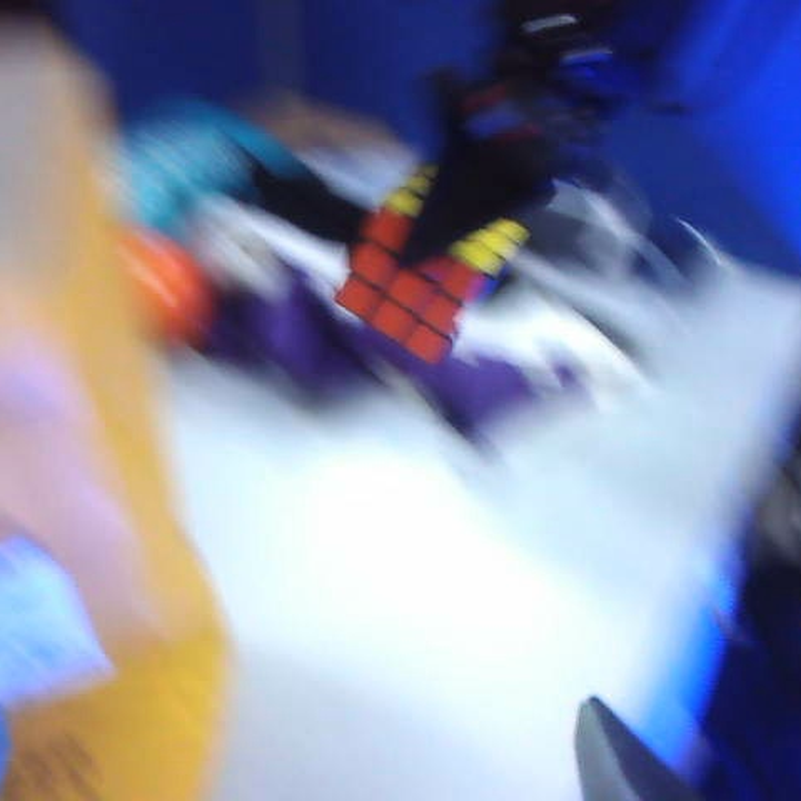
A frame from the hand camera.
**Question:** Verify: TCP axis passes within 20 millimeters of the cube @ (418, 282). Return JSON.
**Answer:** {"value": false}

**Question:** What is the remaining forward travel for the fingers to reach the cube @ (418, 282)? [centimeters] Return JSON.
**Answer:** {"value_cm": 24.0}

